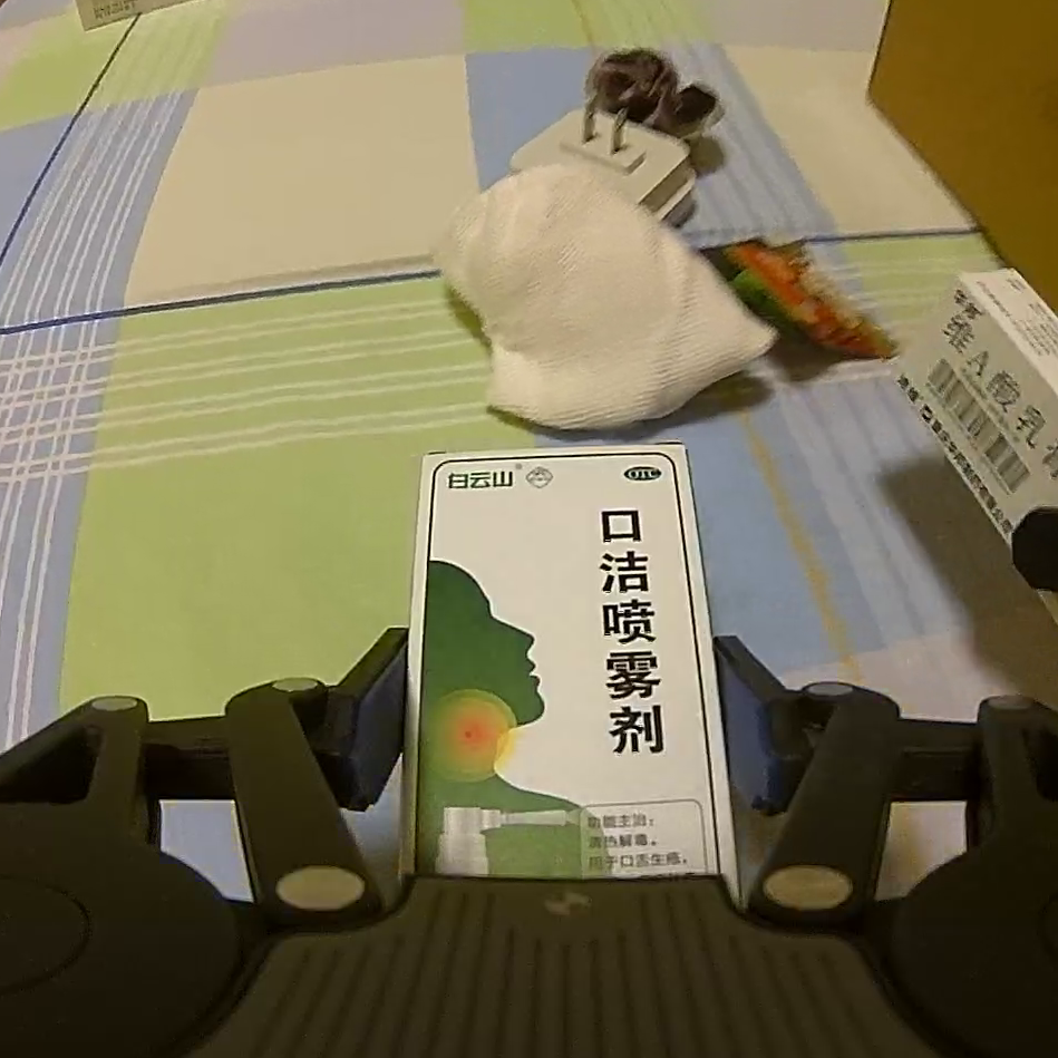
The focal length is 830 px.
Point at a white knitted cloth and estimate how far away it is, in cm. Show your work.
Pixel: (609, 321)
Edge pixels: (471, 201), (672, 410)
Size in the image = sqrt((672 - 471)^2 + (410 - 201)^2) = 290 px
Real size ≈ 9.0 cm
Depth = focal length * real size / size in the image = 830 * 9.0 / 290 = 25.8 cm
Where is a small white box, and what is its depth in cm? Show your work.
Pixel: (565, 718)
Edge pixels: (409, 669), (714, 669)
Size in the image = 714 - 409 = 305 px
Real size ≈ 5.0 cm
Depth = focal length * real size / size in the image = 830 * 5.0 / 305 = 13.6 cm
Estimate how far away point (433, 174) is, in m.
0.335
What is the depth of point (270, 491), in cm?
23.8
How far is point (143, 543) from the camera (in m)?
0.223
